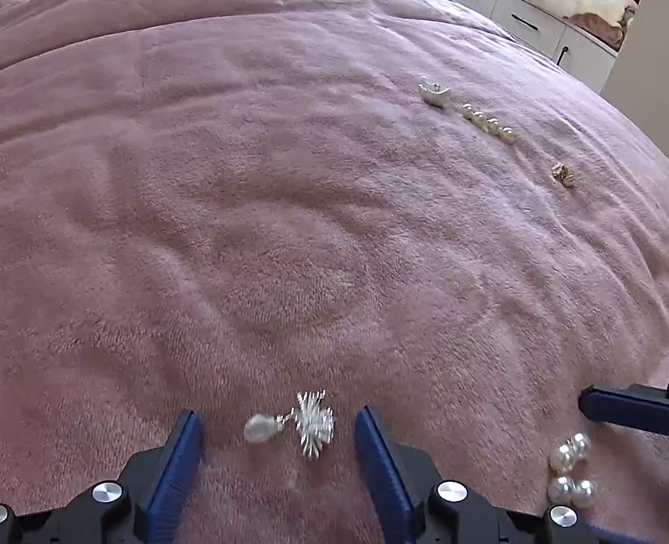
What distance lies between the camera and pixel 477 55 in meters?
0.390

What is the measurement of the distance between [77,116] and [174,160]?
0.103 m

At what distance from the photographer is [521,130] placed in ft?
0.906

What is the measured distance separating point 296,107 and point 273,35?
157mm

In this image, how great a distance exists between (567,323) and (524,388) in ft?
0.157

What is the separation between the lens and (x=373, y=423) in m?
0.105

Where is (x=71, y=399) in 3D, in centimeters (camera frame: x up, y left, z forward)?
(-3.9, 8.3, 10.0)

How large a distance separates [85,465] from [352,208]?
0.487 ft

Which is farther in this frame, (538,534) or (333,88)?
(333,88)

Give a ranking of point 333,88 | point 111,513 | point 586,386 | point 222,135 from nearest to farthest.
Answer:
1. point 111,513
2. point 586,386
3. point 222,135
4. point 333,88

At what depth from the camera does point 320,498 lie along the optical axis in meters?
0.101

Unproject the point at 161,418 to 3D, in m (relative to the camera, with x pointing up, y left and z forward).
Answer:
(-0.044, 0.052, 0.105)

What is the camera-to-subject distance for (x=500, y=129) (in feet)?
0.865

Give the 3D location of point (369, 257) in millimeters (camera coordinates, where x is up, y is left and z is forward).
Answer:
(6, -14, 162)

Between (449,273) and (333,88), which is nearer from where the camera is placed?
(449,273)

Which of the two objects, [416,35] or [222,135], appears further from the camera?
[416,35]

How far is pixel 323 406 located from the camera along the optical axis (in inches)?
4.70

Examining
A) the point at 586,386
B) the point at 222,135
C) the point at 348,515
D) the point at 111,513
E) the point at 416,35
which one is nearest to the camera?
the point at 111,513

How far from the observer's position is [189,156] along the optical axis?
185mm

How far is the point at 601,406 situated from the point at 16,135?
1.189 feet

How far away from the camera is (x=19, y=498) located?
7.5 cm

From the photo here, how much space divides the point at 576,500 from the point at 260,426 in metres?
0.125

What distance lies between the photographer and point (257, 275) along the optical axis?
0.146 m
